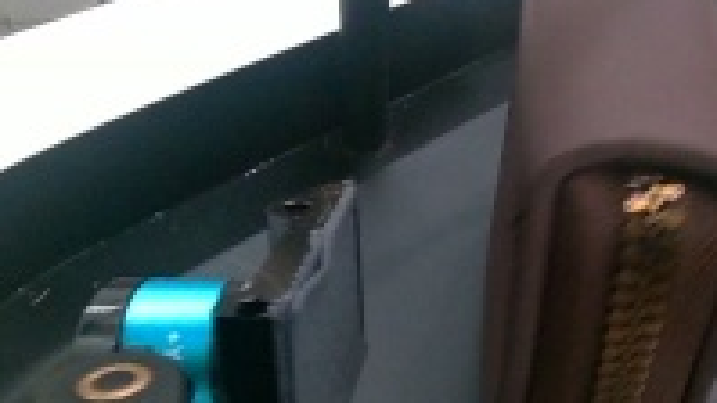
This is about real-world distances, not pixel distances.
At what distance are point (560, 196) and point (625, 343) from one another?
0.019 metres

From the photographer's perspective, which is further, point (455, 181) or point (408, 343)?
point (455, 181)

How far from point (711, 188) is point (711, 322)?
1.5cm

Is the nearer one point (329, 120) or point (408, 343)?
point (408, 343)

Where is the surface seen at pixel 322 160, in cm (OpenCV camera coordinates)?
(-0.8, -1.1, 20.7)

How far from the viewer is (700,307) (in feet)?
0.250

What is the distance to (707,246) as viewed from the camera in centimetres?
7.2

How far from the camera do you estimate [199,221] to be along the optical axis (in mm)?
192

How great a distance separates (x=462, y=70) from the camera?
0.234 metres

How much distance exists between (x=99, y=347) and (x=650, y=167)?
0.059 meters

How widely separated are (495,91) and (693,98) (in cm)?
14.8

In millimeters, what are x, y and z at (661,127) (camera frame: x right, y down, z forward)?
(31, -8, 77)

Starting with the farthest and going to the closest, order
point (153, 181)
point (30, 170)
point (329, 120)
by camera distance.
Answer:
point (329, 120)
point (153, 181)
point (30, 170)

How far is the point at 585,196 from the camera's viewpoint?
0.085 metres

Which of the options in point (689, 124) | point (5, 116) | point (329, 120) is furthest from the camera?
point (5, 116)

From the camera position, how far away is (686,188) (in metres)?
0.074

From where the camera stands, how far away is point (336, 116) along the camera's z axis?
0.686 feet

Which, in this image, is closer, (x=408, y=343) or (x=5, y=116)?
(x=408, y=343)

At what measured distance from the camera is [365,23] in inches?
7.37

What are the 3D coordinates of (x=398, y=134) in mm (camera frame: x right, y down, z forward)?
(12, -18, 215)

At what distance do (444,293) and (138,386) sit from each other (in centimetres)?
11.1

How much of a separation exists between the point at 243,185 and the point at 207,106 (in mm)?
23

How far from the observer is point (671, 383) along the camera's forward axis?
0.279ft
